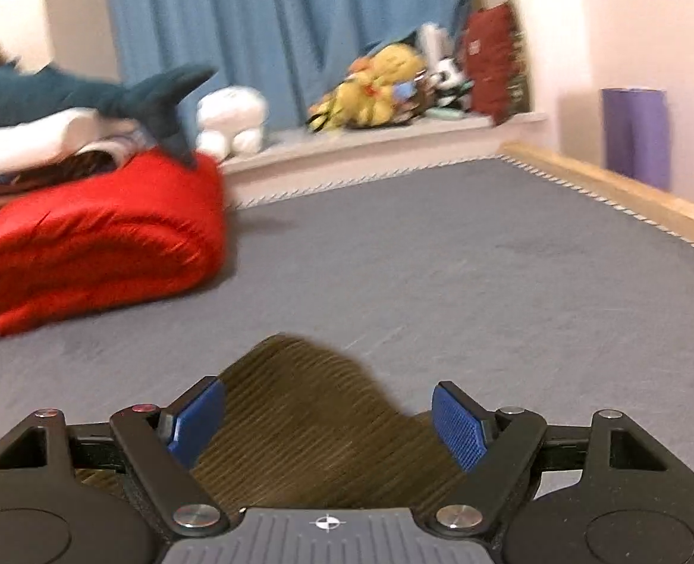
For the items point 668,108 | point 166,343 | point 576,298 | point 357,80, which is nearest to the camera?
point 576,298

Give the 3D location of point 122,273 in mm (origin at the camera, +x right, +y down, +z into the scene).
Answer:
(-430, -17, 778)

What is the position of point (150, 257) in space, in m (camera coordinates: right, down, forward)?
(-0.359, -0.046, 0.760)

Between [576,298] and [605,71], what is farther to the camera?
[605,71]

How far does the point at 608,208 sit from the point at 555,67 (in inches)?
26.87

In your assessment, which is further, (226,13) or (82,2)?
(226,13)

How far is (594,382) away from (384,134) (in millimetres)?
1033

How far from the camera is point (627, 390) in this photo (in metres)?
0.394

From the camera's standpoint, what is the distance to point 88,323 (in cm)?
78.7

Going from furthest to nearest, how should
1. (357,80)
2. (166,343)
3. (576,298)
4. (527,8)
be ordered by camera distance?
(357,80) > (527,8) > (166,343) > (576,298)

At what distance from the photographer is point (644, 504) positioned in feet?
0.174

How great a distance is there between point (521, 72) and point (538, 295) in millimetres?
942

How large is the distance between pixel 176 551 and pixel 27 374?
2.651 feet

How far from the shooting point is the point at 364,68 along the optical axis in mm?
1441

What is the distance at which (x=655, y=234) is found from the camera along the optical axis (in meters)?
0.679

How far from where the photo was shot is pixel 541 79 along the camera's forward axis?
4.059 ft

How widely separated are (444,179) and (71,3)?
1453 millimetres

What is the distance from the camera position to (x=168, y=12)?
1580mm

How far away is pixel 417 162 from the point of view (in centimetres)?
132.6

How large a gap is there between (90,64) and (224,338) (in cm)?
138.2

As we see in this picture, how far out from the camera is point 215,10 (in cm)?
162.1

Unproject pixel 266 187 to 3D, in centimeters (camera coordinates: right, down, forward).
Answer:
(-23.9, -28.2, 129.7)

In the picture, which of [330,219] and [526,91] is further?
[526,91]
